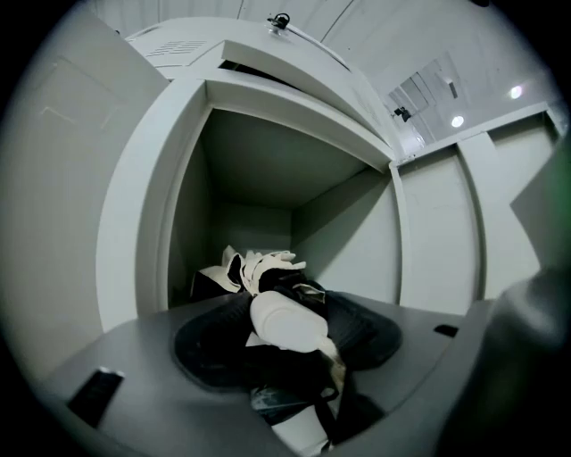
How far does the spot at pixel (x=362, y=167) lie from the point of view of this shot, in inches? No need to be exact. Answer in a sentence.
In this image, the depth of the spot at pixel (x=362, y=167) is roughly 8 in.
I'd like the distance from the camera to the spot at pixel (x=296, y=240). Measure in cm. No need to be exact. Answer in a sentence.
From the viewpoint of this photo, the spot at pixel (x=296, y=240) is 44 cm away.
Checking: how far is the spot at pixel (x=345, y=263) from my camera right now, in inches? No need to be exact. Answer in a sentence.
In camera coordinates, the spot at pixel (x=345, y=263) has a depth of 10 in.
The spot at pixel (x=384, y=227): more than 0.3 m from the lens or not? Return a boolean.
false
